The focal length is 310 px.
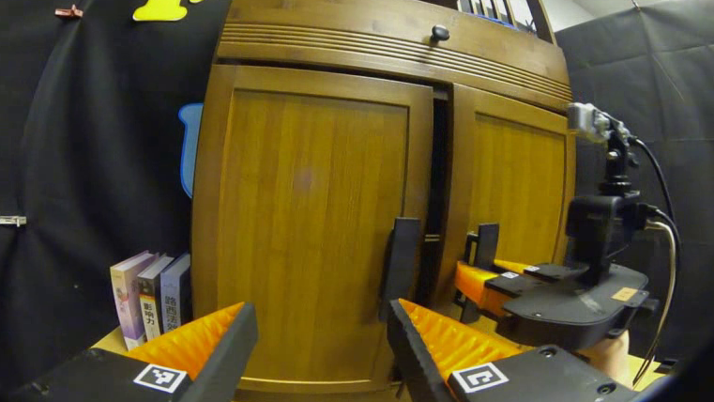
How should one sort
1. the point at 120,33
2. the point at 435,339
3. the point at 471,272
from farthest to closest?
1. the point at 120,33
2. the point at 471,272
3. the point at 435,339

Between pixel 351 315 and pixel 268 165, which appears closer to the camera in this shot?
pixel 268 165

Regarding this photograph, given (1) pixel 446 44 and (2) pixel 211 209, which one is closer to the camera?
(2) pixel 211 209

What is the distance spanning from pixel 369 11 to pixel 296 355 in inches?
22.10

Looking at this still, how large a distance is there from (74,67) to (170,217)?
25.82 inches

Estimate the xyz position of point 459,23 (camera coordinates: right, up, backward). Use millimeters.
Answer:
(169, 299, -368)

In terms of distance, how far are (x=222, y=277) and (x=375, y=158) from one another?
0.25 m

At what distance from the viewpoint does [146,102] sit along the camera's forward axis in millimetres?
636

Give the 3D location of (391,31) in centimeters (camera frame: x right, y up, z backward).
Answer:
(5.5, 25.9, -34.8)

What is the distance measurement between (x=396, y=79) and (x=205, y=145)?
0.26 meters

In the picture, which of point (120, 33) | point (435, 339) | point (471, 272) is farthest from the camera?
point (120, 33)

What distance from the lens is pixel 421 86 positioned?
1.184 feet

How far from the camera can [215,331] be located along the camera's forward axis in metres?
0.11

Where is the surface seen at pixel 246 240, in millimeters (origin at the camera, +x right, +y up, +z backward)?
(-129, -56, -336)

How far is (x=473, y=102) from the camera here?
13.95 inches

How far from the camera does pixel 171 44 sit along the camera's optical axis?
631mm

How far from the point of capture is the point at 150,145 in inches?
25.84

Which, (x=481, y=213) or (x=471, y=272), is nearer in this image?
(x=471, y=272)

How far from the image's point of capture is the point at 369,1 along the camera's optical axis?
13.34 inches

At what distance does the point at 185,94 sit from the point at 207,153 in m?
0.54

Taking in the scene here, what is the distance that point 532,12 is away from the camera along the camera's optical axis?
449mm

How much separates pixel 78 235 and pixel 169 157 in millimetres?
427

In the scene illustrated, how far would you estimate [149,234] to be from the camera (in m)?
0.68
